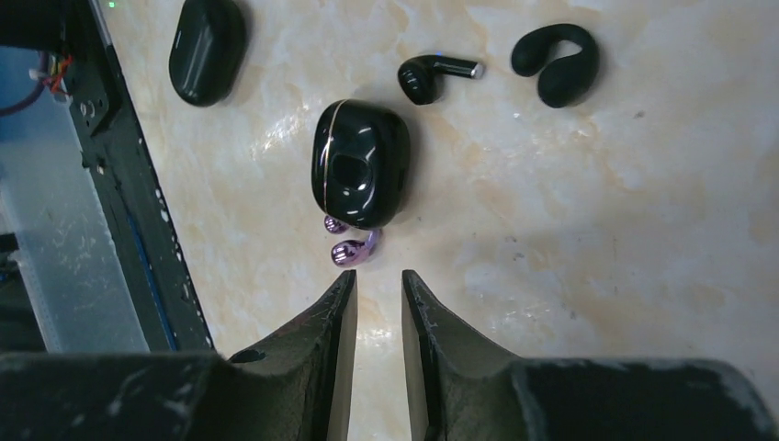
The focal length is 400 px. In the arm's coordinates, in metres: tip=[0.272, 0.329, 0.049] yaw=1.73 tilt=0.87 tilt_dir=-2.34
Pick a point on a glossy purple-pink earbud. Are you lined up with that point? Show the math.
Glossy purple-pink earbud: pixel (350, 253)
Where the gripper would land if lowered straight down: (424, 256)
Error right in the image ≈ -0.034 m
Error up in the image ≈ -0.002 m
Image right, in the arm's axes = (cos(yaw), sin(yaw)) = (cos(1.73), sin(1.73)) = (-0.159, 0.987)
Image up, in the arm's axes = (-sin(yaw), cos(yaw)) = (-0.987, -0.159)
Move = error right · image right + error up · image up = -0.034 · (-0.159, 0.987) + (-0.002) · (-0.987, -0.159) = (0.007, -0.033) m
Target = tip + move = (0.272, 0.329) + (0.007, -0.033) = (0.279, 0.296) m
Length of the move = √(0.007² + (-0.033)²) = 0.034 m
Lined up (within 0.02 m)? 0.034 ≥ 0.02, so no
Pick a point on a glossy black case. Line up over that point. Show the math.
Glossy black case: pixel (361, 160)
Where the gripper would land if lowered straight down: (424, 256)
Error right in the image ≈ -0.017 m
Error up in the image ≈ 0.042 m
Image right, in the arm's axes = (cos(yaw), sin(yaw)) = (cos(1.73), sin(1.73)) = (-0.159, 0.987)
Image up, in the arm's axes = (-sin(yaw), cos(yaw)) = (-0.987, -0.159)
Move = error right · image right + error up · image up = -0.017 · (-0.159, 0.987) + 0.042 · (-0.987, -0.159) = (-0.039, -0.023) m
Target = tip + move = (0.272, 0.329) + (-0.039, -0.023) = (0.233, 0.306) m
Length of the move = √((-0.039)² + (-0.023)²) = 0.045 m
Lined up before moving (within 0.02 m)? 0.045 ≥ 0.02, so no
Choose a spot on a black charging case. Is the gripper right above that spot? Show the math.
Black charging case: pixel (209, 40)
Where the gripper would land if lowered straight down: (424, 256)
Error right in the image ≈ -0.121 m
Error up in the image ≈ 0.100 m
Image right, in the arm's axes = (cos(yaw), sin(yaw)) = (cos(1.73), sin(1.73)) = (-0.159, 0.987)
Image up, in the arm's axes = (-sin(yaw), cos(yaw)) = (-0.987, -0.159)
Move = error right · image right + error up · image up = -0.121 · (-0.159, 0.987) + 0.100 · (-0.987, -0.159) = (-0.079, -0.135) m
Target = tip + move = (0.272, 0.329) + (-0.079, -0.135) = (0.193, 0.194) m
Length of the move = √((-0.079)² + (-0.135)²) = 0.156 m
Lined up (within 0.02 m)? 0.156 ≥ 0.02, so no
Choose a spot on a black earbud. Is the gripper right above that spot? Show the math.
Black earbud: pixel (566, 78)
Where the gripper would land if lowered straight down: (424, 256)
Error right in the image ≈ 0.056 m
Error up in the image ≈ 0.069 m
Image right, in the arm's axes = (cos(yaw), sin(yaw)) = (cos(1.73), sin(1.73)) = (-0.159, 0.987)
Image up, in the arm's axes = (-sin(yaw), cos(yaw)) = (-0.987, -0.159)
Move = error right · image right + error up · image up = 0.056 · (-0.159, 0.987) + 0.069 · (-0.987, -0.159) = (-0.077, 0.044) m
Target = tip + move = (0.272, 0.329) + (-0.077, 0.044) = (0.195, 0.373) m
Length of the move = √((-0.077)² + 0.044²) = 0.089 m
Lined up (within 0.02 m)? 0.089 ≥ 0.02, so no
